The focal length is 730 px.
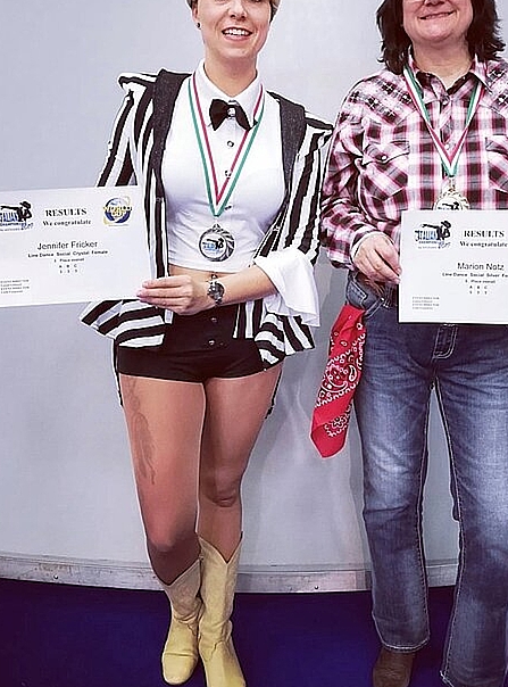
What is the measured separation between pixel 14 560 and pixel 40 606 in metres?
0.23

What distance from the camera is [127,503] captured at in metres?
2.50

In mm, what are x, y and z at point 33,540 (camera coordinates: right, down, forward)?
(-770, 690, 2572)

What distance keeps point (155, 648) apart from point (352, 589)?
71 centimetres

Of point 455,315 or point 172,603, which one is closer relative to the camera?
point 455,315

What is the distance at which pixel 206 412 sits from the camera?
5.87ft

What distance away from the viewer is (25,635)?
2.28m

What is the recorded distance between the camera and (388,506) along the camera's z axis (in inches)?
68.3

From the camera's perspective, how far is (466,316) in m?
1.47

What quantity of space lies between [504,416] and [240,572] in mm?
1250

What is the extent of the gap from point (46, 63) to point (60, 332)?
0.83m

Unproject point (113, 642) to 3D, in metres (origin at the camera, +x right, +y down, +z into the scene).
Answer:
(-0.43, 0.91, 2.23)

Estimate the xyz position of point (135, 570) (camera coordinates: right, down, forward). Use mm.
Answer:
(-408, 785, 2533)

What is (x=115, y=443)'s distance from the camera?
2.46 m

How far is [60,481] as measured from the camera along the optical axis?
8.26 feet

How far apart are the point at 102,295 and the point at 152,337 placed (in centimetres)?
15

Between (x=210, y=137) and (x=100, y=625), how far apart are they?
1.57m

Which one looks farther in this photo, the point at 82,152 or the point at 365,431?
the point at 82,152

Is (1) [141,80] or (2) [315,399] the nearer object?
(1) [141,80]

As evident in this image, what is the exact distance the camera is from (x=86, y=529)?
2.54 meters

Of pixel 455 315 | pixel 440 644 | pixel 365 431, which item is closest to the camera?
pixel 455 315

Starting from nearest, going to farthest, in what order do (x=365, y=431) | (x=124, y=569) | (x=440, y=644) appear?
(x=365, y=431)
(x=440, y=644)
(x=124, y=569)

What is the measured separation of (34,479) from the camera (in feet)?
8.30
